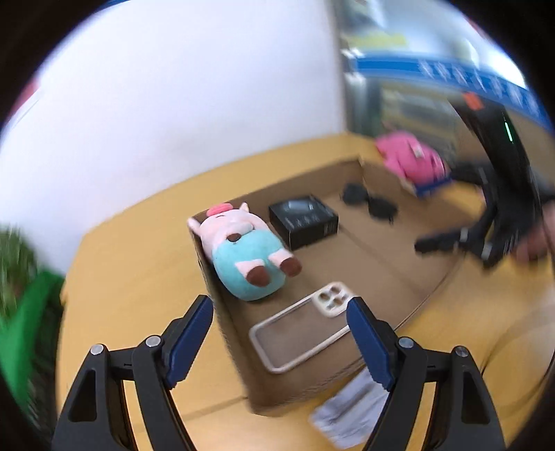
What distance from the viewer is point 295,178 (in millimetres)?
433

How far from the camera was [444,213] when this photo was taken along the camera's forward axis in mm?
336

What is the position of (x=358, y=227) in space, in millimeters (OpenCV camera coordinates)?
(155, -26, 403)

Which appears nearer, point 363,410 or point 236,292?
point 363,410

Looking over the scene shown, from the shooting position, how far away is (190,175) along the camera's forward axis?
763 millimetres

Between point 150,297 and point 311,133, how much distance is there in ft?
3.11

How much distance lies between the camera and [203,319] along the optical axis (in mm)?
99

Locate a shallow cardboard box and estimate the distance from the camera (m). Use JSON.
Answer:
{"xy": [382, 239], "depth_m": 0.367}

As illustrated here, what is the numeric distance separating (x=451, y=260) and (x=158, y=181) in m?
0.92

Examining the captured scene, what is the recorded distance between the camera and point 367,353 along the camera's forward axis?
82 mm

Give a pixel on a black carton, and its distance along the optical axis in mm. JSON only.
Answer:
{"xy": [304, 220], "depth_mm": 365}

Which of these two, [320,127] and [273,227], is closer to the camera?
[273,227]

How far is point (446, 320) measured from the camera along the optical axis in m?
0.23

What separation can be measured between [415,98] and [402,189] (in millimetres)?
599

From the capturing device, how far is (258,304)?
0.983 feet

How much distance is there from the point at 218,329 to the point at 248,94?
0.81 metres

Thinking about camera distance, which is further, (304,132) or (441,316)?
(304,132)

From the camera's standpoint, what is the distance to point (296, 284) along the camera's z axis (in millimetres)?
320

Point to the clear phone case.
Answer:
(305, 321)

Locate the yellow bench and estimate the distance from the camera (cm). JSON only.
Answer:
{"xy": [139, 278], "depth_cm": 38.6}

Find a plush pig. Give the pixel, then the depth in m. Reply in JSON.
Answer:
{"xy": [246, 257], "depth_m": 0.250}

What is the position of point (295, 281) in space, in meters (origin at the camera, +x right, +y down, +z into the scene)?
(0.024, 0.064, 0.324)
